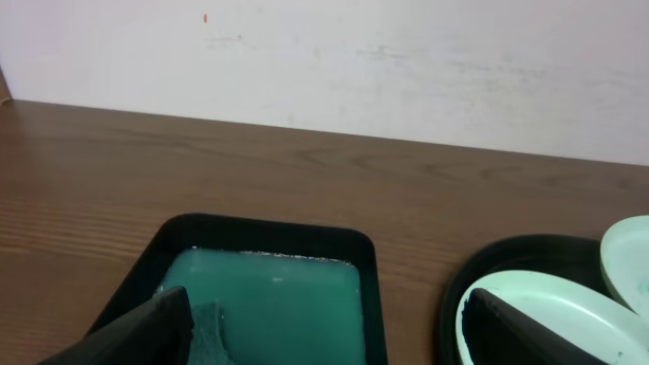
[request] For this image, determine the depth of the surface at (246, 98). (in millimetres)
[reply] 569 mm
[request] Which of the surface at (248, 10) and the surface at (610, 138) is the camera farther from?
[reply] the surface at (610, 138)
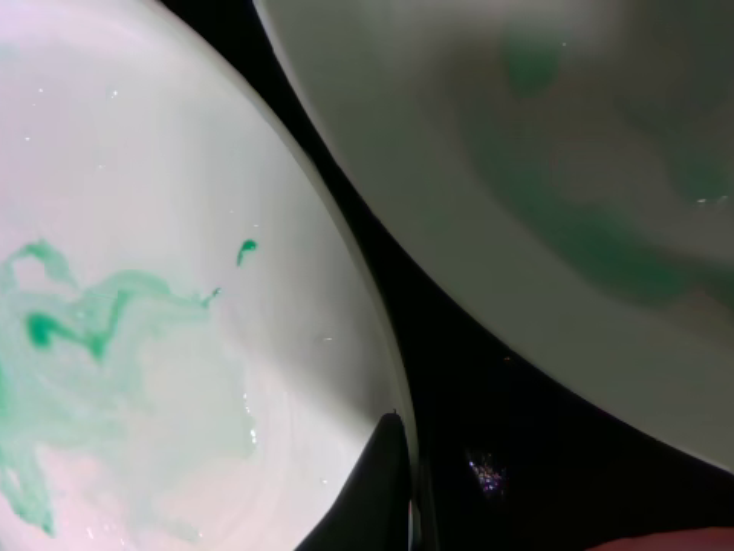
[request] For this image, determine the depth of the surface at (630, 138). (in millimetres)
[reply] 70 mm
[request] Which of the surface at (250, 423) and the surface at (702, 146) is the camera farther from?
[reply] the surface at (250, 423)
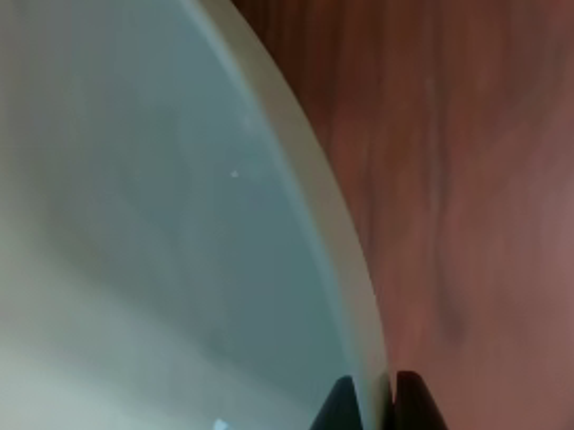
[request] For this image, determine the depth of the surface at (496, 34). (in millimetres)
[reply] 148 mm
